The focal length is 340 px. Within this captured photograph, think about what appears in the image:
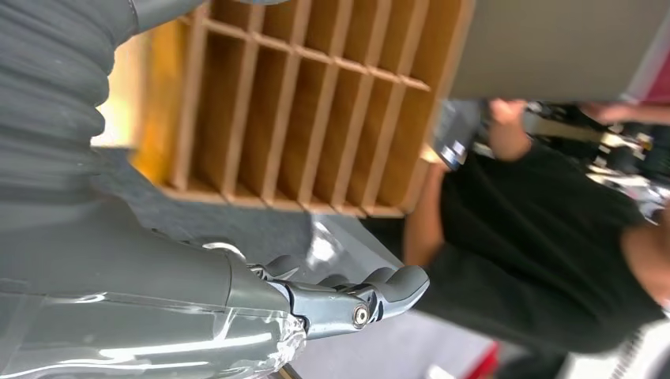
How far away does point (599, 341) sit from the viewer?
0.483 meters

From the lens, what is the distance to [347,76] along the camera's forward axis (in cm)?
21.2

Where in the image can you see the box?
[315, 103]
